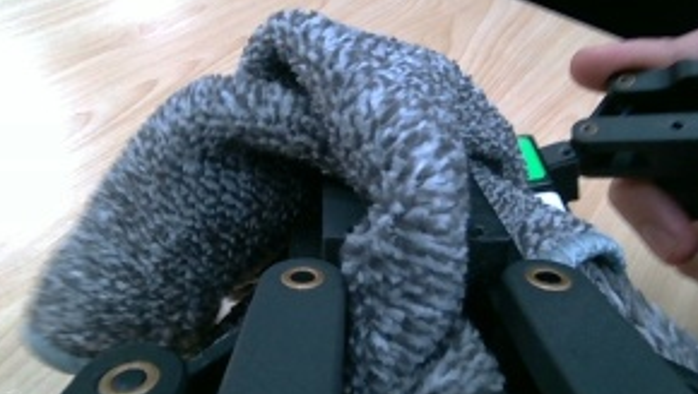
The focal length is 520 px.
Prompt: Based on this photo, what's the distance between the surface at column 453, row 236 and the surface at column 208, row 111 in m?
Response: 0.053

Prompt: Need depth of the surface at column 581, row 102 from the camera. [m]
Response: 0.387

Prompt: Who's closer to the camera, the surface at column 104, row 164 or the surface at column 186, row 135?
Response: surface at column 186, row 135

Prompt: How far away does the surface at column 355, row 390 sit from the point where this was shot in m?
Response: 0.074

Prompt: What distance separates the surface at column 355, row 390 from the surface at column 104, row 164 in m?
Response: 0.254

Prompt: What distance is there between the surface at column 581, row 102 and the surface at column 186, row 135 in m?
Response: 0.356

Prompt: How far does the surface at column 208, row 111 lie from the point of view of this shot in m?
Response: 0.099

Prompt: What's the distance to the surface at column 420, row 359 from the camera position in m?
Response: 0.072

